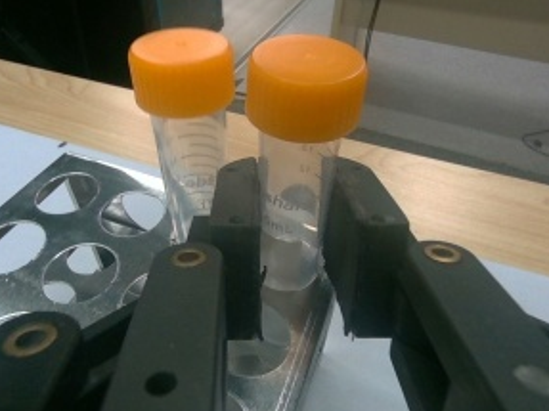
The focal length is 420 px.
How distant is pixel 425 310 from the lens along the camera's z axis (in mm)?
66

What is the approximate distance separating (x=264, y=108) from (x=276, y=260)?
37mm

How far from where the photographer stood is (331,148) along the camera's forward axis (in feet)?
0.224

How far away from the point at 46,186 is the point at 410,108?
5.379 feet

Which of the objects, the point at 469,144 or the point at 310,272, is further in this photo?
the point at 469,144

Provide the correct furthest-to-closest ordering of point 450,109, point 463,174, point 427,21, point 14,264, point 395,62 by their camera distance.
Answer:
point 395,62
point 450,109
point 427,21
point 463,174
point 14,264

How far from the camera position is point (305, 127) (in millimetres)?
61

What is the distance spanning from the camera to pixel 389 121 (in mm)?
1538

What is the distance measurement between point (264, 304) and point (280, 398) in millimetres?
19

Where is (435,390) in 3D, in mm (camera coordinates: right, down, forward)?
(26, 30, 68)

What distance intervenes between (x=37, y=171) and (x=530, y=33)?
128.7cm

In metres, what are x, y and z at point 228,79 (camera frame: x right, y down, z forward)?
(-0.009, -0.025, 0.083)

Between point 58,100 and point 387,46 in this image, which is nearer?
point 58,100

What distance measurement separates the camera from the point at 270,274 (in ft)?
0.298

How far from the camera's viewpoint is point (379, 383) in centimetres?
16.5

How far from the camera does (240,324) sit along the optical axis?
0.270 feet

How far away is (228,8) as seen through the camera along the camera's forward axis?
2.294 metres
